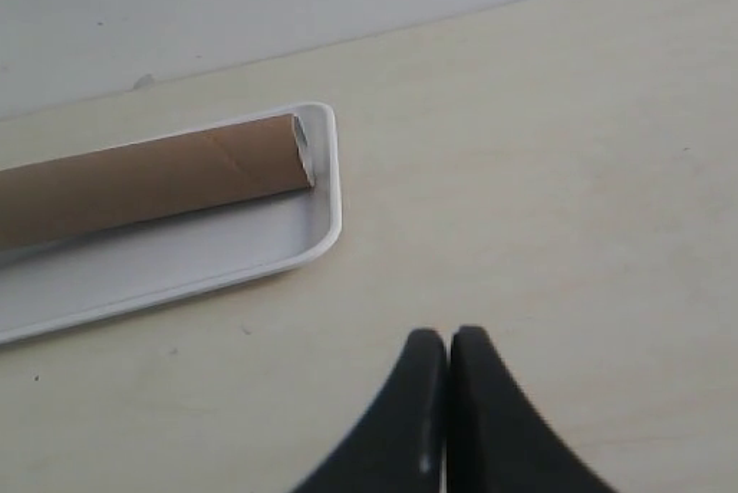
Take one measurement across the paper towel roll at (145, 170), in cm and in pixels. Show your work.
Physical span ~ 4.9 cm
Opposite edges: (140, 142), (155, 217)
Apparent span = sqrt((155 - 140)**2 + (217 - 142)**2) = 76 px
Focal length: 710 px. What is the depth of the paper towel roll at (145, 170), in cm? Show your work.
Distance = focal length * physical span / apparent span = 710 * 4.9 / 76 = 45.8 cm
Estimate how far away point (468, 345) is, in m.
0.110
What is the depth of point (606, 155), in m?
0.467
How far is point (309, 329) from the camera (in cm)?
38.5
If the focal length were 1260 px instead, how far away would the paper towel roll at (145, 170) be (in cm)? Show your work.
Distance = focal length * physical span / apparent span = 1260 * 4.9 / 76 = 81.2 cm
